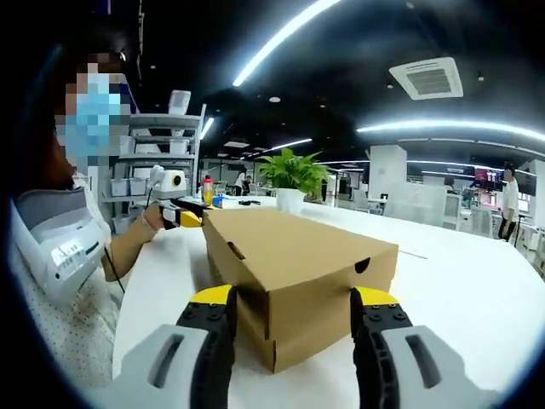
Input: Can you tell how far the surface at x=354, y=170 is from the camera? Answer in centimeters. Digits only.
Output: 515
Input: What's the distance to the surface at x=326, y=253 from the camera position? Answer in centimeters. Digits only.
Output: 14
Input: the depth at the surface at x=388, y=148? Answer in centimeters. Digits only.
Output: 461
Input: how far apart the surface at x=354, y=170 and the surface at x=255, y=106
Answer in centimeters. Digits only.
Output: 343
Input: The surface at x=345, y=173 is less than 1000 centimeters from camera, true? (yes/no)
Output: yes
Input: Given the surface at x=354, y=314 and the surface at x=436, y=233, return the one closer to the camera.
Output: surface at x=354, y=314
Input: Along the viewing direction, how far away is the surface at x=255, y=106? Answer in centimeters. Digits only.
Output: 346
